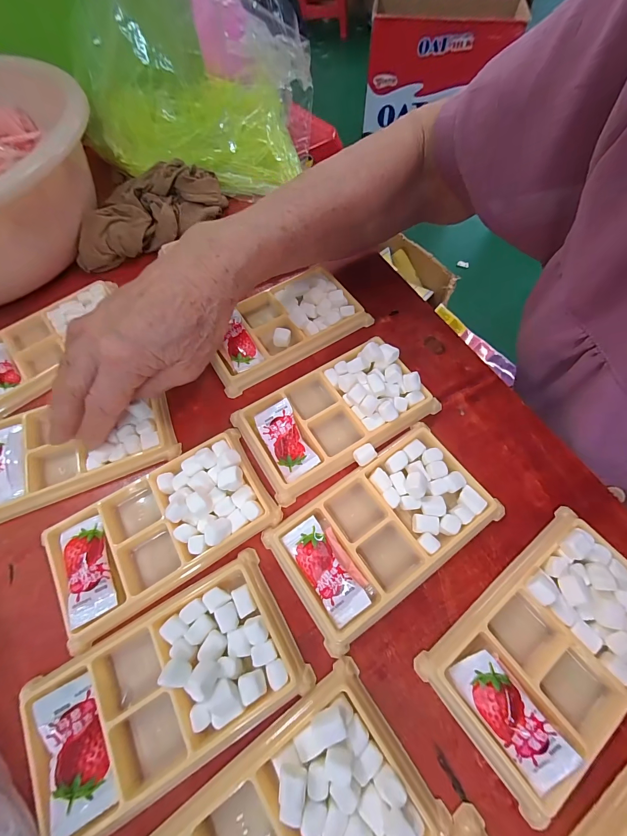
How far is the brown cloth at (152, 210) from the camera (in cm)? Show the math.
Edges: (76, 258), (217, 179)
Actual span ≈ 15.9 cm
Span in the image = √((217 − 76)² + (258 − 179)²) = 162 px
Focal length ≈ 330 px
Distance = focal length × actual span / span in the image = 330 × 15.9 / 162 = 32.4 cm
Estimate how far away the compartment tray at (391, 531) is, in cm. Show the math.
Edges: (298, 597), (456, 459)
Actual span ≈ 13.0 cm
Span in the image = √((456 − 298)² + (597 − 459)²) = 210 px
Distance = focal length × actual span / span in the image = 330 × 13.0 / 210 = 20.4 cm
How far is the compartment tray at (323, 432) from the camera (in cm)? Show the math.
Edges: (265, 476), (420, 378)
Actual span ≈ 13.2 cm
Span in the image = √((420 − 265)² + (476 − 378)²) = 183 px
Distance = focal length × actual span / span in the image = 330 × 13.2 / 183 = 23.8 cm
